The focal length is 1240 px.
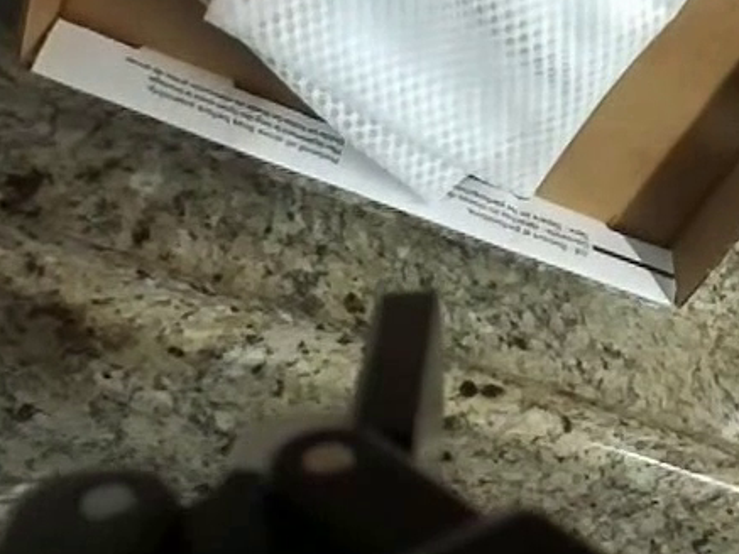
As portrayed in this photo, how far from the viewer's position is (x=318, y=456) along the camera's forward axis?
0.385ft

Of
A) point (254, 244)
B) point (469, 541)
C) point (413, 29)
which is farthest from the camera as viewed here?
point (254, 244)

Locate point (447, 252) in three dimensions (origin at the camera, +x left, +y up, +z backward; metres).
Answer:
(-0.040, 0.012, -0.620)

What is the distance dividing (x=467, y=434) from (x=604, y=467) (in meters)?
0.07

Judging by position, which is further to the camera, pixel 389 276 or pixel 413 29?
pixel 389 276

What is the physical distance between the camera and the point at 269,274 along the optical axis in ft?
1.93

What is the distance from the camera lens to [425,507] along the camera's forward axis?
109 millimetres

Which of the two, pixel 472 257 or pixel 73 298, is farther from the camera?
pixel 472 257

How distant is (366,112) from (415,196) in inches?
2.20

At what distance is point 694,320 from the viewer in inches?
25.69

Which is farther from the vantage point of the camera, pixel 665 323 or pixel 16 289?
pixel 665 323

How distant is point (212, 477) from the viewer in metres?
0.62

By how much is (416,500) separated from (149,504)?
0.075ft

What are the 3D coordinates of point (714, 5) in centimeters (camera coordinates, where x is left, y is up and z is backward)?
(-15.0, 11.9, -52.2)

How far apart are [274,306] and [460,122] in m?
0.12

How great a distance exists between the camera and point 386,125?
552 millimetres

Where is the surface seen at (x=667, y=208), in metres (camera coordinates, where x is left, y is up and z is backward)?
(-0.148, 0.034, -0.605)

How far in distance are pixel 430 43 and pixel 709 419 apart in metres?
0.24

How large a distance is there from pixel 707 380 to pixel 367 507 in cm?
55.3

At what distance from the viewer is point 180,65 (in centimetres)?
57.2

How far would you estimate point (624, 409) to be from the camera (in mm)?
600

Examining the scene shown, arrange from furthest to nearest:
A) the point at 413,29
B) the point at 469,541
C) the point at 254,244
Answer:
the point at 254,244 > the point at 413,29 > the point at 469,541

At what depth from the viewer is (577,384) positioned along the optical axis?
60.0cm
